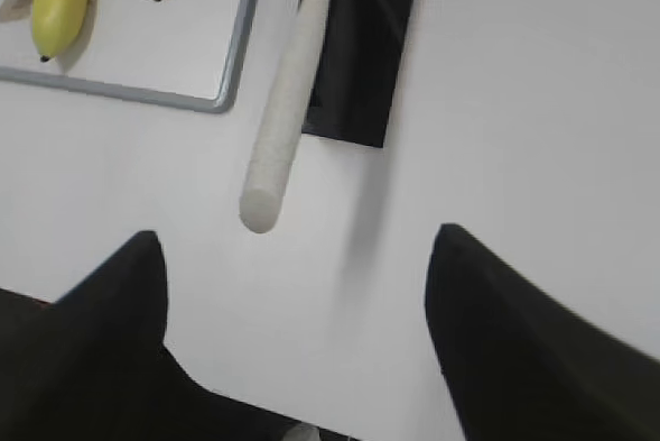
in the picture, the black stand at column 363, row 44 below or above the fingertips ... above
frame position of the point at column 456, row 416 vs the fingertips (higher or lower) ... lower
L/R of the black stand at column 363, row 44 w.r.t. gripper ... right
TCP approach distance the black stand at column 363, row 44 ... 282 mm
